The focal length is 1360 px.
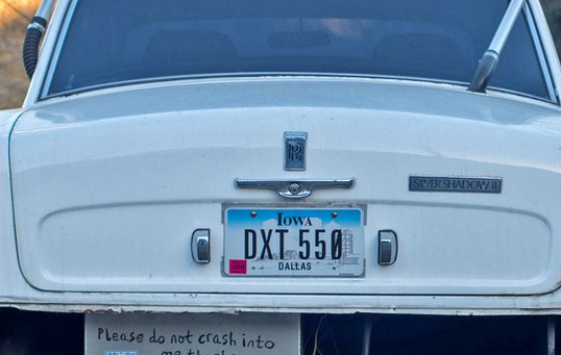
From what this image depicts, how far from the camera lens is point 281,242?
3664 millimetres

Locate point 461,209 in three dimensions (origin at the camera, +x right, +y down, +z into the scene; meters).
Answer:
(0.49, 0.09, 3.69)

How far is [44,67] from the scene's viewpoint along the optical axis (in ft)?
15.5

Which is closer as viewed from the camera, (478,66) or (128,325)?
(128,325)

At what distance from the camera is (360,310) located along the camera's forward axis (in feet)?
11.9

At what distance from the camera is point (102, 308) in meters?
3.70

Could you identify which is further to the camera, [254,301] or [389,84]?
[389,84]

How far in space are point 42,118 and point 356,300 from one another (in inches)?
44.6

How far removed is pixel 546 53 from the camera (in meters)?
4.80

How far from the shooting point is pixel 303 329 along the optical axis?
13.1 ft

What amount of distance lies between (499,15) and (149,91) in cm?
137

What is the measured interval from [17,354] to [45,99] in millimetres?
966

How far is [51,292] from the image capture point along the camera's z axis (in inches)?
147

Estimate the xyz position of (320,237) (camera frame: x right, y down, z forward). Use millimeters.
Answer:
(109, 164, 3664)

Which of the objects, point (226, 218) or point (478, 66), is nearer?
point (226, 218)

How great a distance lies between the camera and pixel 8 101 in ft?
223

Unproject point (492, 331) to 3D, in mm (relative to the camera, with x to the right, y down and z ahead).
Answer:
(624, 454, 3966)

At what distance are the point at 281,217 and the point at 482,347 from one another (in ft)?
2.56

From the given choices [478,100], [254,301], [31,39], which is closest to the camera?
[254,301]

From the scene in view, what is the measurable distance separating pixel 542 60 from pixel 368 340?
146 cm

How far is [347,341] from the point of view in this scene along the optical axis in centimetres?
399

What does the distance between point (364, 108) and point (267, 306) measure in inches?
25.1

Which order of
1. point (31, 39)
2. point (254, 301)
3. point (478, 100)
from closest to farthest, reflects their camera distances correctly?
point (254, 301), point (478, 100), point (31, 39)
